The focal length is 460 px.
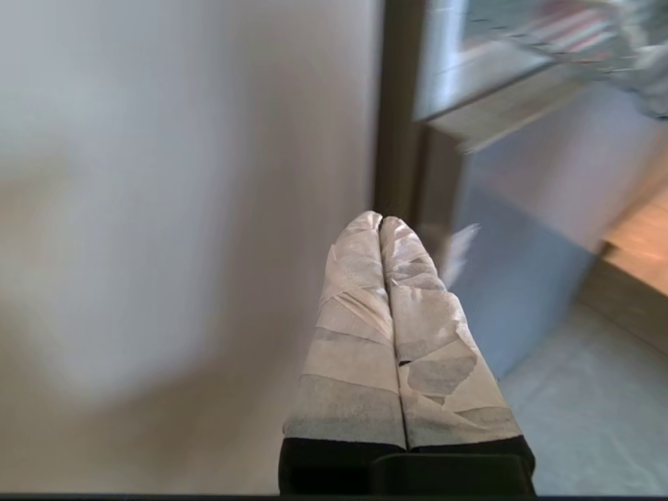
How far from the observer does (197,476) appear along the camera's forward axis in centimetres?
57.7

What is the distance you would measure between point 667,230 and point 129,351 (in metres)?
1.75

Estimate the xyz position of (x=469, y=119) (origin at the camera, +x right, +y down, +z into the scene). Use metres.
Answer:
(0.127, -0.124, 0.438)

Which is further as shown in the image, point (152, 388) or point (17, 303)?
point (152, 388)

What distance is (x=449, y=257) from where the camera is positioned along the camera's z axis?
0.49 m

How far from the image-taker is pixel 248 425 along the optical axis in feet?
1.94

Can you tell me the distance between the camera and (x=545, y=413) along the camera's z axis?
1.09 m

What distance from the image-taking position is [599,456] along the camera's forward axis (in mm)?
1021

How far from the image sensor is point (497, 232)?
54.3cm

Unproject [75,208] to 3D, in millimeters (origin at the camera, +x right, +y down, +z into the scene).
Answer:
(-160, -26, 287)

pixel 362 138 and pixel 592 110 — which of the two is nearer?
pixel 362 138

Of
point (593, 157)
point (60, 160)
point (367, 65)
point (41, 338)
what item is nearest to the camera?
point (60, 160)

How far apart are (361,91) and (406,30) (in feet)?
0.20

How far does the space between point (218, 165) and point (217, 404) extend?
0.974 feet

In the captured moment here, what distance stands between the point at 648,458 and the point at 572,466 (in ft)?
0.58

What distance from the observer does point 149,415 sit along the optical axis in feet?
1.46

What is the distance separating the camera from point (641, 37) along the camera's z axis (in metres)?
0.35

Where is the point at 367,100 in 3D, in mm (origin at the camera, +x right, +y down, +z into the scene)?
(28, -131, 407)

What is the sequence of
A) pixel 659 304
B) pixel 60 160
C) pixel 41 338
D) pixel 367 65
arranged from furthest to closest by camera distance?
1. pixel 659 304
2. pixel 367 65
3. pixel 41 338
4. pixel 60 160

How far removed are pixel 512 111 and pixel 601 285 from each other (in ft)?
3.76

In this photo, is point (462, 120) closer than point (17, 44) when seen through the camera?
No

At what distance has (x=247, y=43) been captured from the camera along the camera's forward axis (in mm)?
302

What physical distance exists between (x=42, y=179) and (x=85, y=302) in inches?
3.95
